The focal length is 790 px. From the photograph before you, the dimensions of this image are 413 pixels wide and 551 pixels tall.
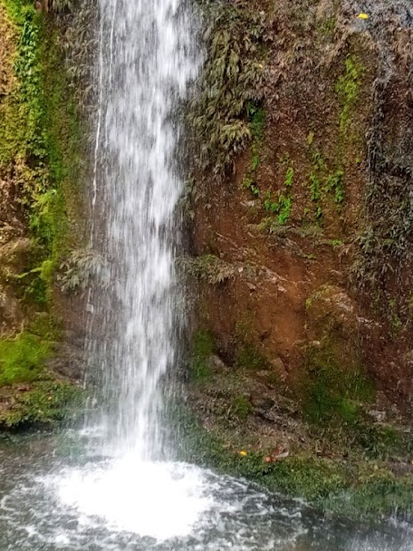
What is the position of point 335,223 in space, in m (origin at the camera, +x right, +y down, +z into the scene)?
(1.17, -0.46, 7.33)

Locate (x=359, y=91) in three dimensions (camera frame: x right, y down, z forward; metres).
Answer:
(1.32, -1.55, 7.12)

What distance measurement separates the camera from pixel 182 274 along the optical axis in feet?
27.1

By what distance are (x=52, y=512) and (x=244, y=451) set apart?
1996mm

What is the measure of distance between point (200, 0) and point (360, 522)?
517 cm

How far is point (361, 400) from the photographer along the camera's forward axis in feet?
24.1

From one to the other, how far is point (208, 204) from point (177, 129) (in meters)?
0.82

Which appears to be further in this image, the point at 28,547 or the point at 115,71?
the point at 115,71

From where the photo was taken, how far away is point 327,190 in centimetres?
735

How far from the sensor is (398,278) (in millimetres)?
7078

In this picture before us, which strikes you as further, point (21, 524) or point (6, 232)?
point (6, 232)

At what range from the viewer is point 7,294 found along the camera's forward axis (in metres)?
8.75

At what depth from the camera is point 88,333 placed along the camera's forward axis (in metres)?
8.66

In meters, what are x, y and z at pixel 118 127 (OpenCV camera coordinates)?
(-0.91, -1.49, 8.45)

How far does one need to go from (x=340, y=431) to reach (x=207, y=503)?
4.79 feet

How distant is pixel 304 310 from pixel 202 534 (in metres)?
2.35

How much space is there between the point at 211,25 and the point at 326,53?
51.5 inches

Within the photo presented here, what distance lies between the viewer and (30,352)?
8727mm

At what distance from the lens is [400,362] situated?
281 inches

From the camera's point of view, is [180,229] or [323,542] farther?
[180,229]

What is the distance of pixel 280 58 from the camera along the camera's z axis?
7.57 metres
